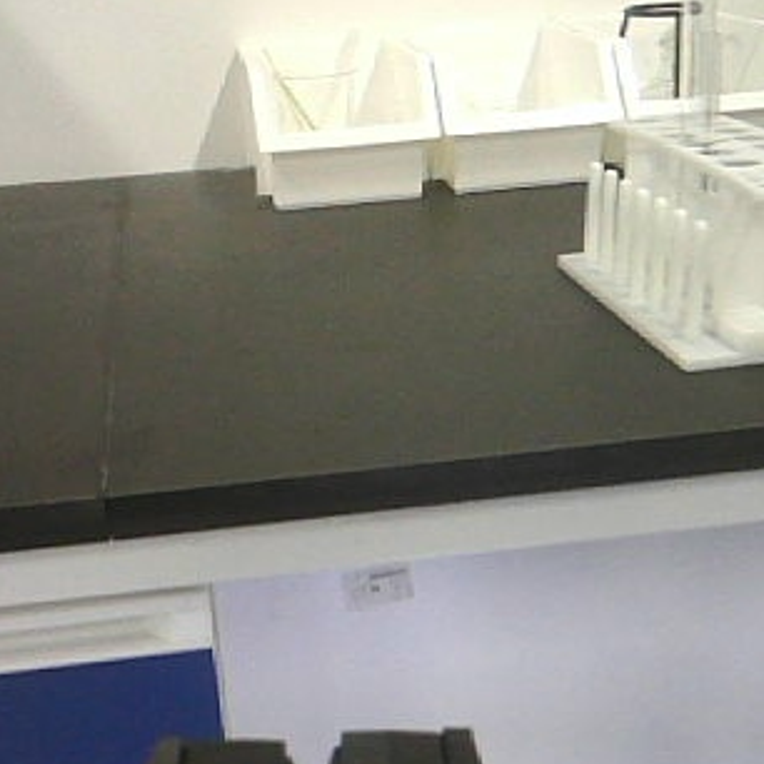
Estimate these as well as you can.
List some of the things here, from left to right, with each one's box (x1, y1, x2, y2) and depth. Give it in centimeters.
white plastic bin: [240, 30, 439, 210]; 124.1 cm
white power outlet: [342, 564, 414, 609]; 106.9 cm
white plastic bin: [409, 22, 624, 192]; 125.9 cm

